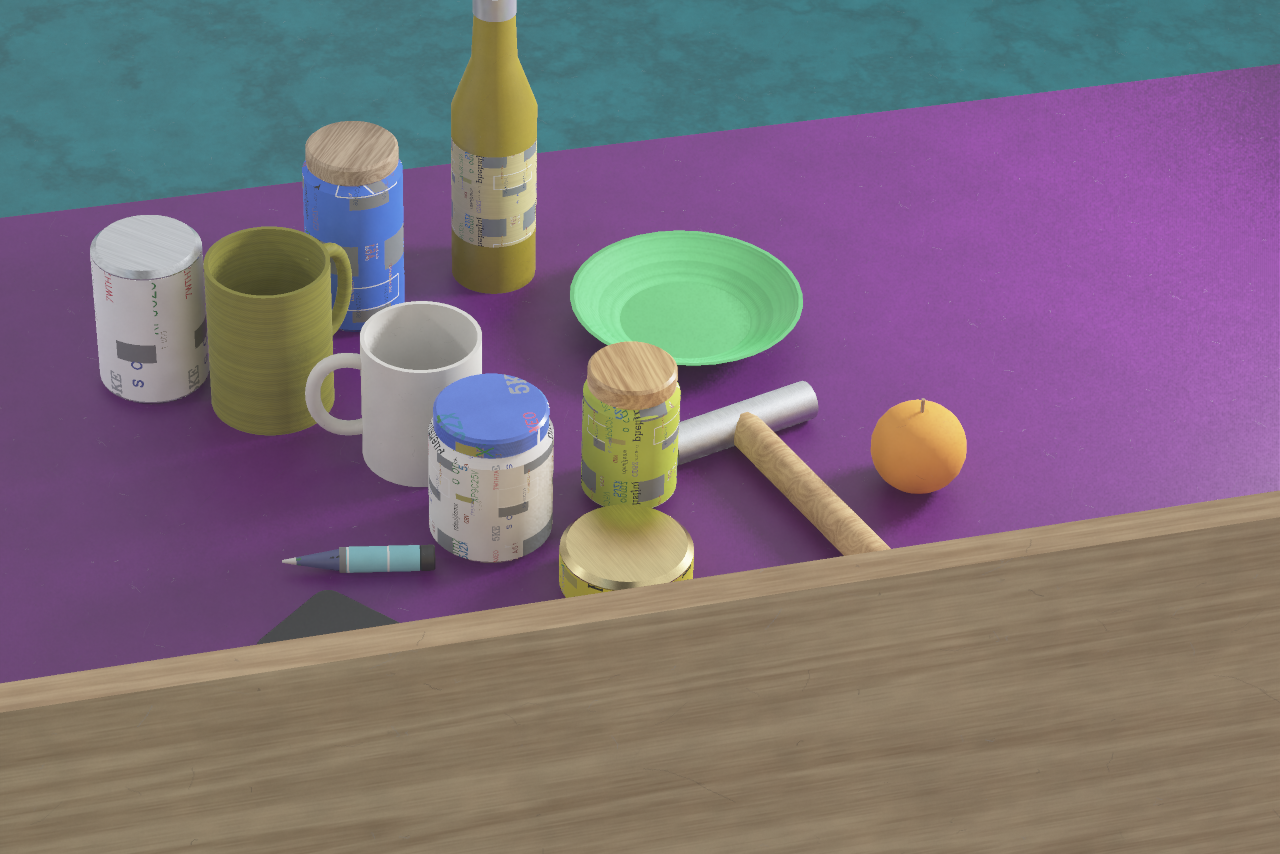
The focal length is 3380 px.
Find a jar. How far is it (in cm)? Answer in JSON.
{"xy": [490, 468], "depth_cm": 211.4}
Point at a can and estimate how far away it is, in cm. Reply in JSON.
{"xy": [623, 551], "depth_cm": 212.5}
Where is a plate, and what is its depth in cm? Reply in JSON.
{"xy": [687, 296], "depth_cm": 240.2}
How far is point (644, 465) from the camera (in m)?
2.182
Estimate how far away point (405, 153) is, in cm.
426.6
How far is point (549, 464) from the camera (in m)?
2.144
